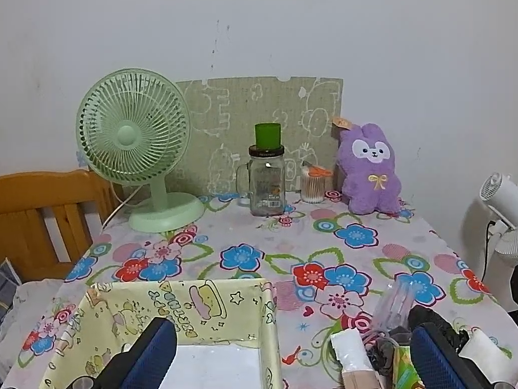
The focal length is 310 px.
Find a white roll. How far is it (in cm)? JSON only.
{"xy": [492, 359], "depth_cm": 23.5}
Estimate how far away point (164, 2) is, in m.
0.512
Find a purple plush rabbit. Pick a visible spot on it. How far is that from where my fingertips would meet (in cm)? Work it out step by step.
Where the fingertips would meet: at (291, 316), depth: about 13.1 cm
Purple plush rabbit: at (371, 168), depth: about 64.7 cm
Forward = object depth - fingertip depth = 64.7 - 13.1 = 51.6 cm
Right of the fingertips: about 17.5 cm
Down from the fingertips: about -18.0 cm
Straight-line distance = sqrt(forward^2 + right^2 + down^2) = sqrt(51.6^2 + 17.5^2 + (-18.0)^2) = 57.4 cm
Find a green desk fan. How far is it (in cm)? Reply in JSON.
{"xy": [136, 146], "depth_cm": 45.8}
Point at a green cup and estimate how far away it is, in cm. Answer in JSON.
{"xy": [268, 136], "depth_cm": 58.4}
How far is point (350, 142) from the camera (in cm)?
67.5
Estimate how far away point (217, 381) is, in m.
0.291
